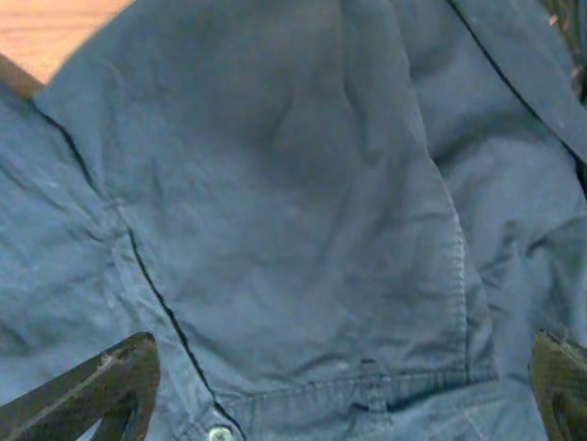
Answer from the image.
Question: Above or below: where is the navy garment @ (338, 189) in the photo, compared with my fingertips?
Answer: Above

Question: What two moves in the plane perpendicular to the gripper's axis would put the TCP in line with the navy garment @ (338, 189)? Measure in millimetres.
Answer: Left 4 millimetres, down 34 millimetres

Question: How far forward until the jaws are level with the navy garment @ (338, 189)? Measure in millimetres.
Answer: 213 millimetres

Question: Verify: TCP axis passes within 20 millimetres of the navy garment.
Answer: No

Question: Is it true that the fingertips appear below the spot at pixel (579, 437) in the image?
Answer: No

